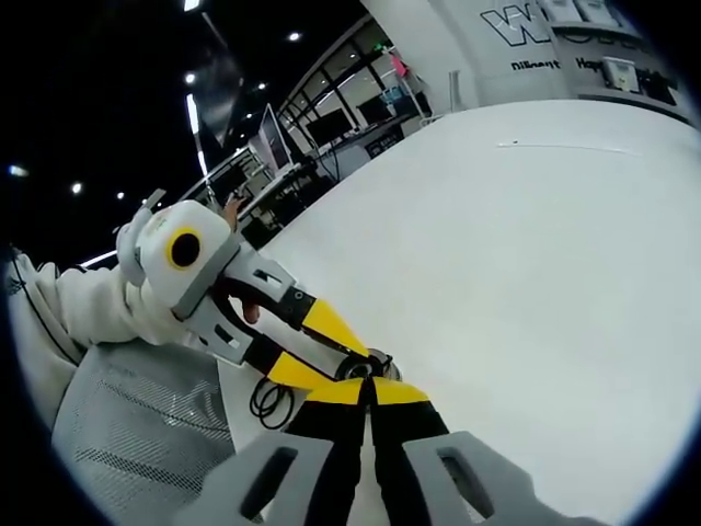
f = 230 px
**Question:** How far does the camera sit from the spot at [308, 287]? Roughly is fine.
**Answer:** 28 cm

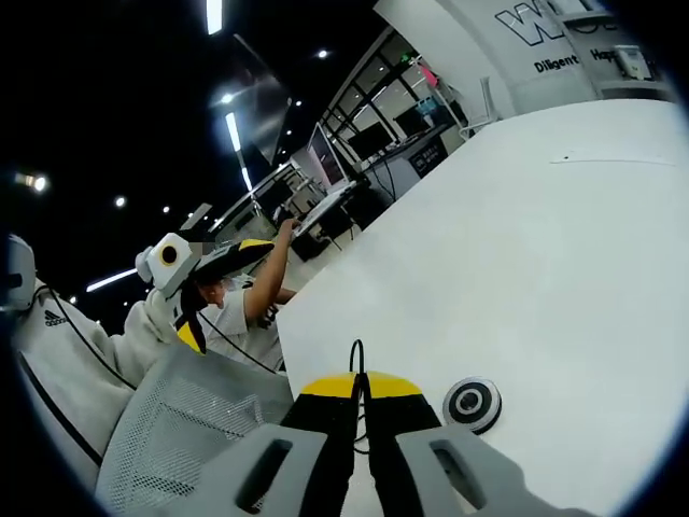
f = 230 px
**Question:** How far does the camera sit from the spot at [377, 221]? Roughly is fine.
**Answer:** 63 cm

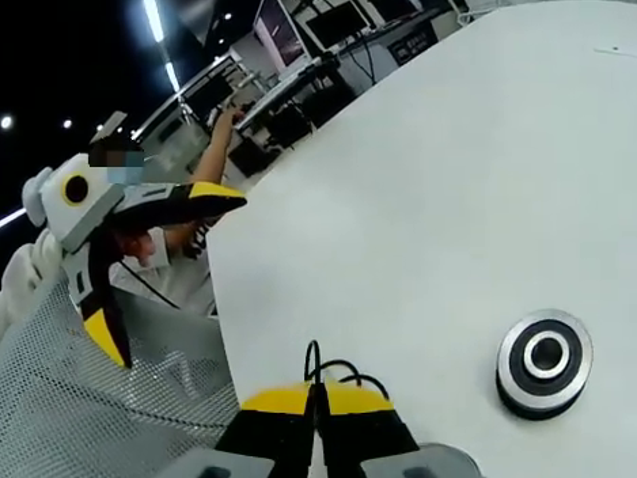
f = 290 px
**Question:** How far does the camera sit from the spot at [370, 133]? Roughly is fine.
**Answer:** 37 cm

